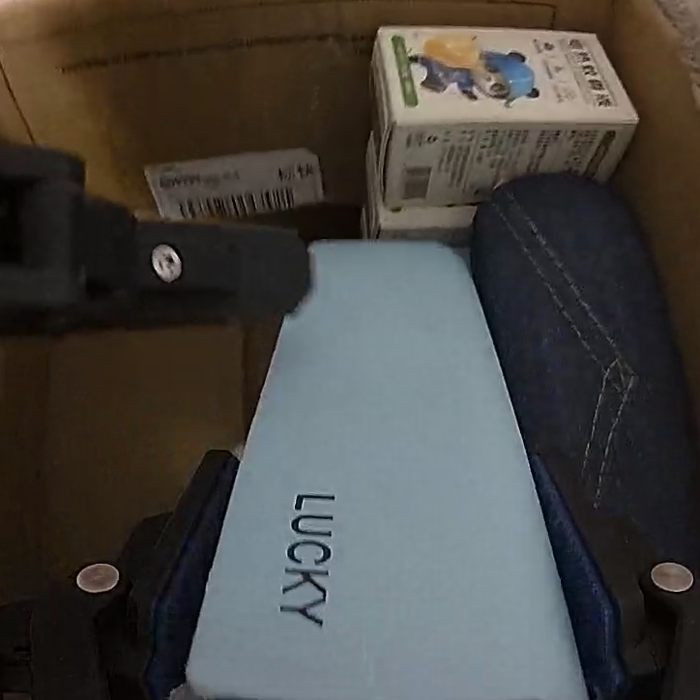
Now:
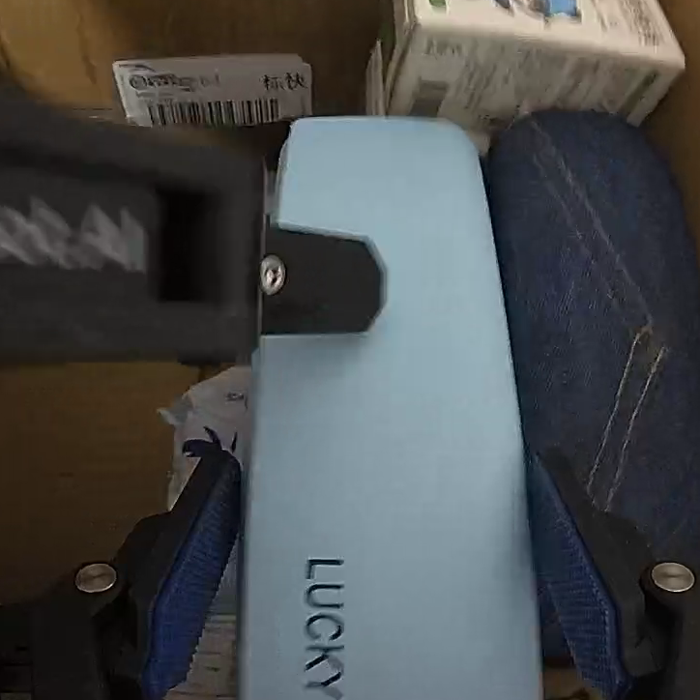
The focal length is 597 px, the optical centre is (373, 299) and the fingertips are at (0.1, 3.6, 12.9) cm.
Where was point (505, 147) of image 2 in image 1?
[484, 213]
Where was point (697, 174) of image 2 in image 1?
[658, 220]
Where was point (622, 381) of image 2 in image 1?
[596, 410]
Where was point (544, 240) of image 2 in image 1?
[520, 289]
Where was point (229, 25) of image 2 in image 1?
[241, 129]
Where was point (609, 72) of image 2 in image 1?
[571, 138]
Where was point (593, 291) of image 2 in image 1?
[563, 330]
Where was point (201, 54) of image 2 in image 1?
[221, 155]
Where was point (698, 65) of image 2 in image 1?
[650, 119]
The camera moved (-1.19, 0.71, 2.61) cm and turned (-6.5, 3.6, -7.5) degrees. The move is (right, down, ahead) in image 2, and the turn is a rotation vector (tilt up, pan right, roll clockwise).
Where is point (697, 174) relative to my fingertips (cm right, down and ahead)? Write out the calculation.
Match in image 1: (658, 220)
Lens distortion: too large to triangulate
Depth ≈ 15.8 cm
Right of the camera ≈ 9.8 cm
Down from the camera ≈ -3.8 cm
Offset = (right, down, depth) − fingertips = (9.8, -3.8, 15.8) − (0.1, 3.6, 12.9) = (9.7, -7.4, 2.9) cm
Would closing now pinch that exact spot? no
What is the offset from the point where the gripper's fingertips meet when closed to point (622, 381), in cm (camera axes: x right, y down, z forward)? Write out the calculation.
Match in image 1: (596, 410)
Lens distortion: noticeable, but triangulation still works here
With the camera's turn undone = (596, 410) rotated by (6.5, -3.6, 7.5) degrees = (540, 364)
Disparity in x = 540 − 622 = -82 px
Pixels from centre = 540 − 373 = 167 px
Depth = (focal length × move right − pixels from centre × move ahead) / disparity = (597 × (-1.19) − 167 × 2.61) / (-82) = (-710.43 − 435.87) / (-82) = -1146.3 / (-82) = 14.0 cm
Right of the camera ≈ 6.3 cm
Down from the camera ≈ 2.1 cm
Offset = (right, down, depth) − fingertips = (6.3, 2.1, 14.0) − (0.1, 3.6, 12.9) = (6.2, -1.5, 1.1) cm
Would closing now pinch that exact spot? no
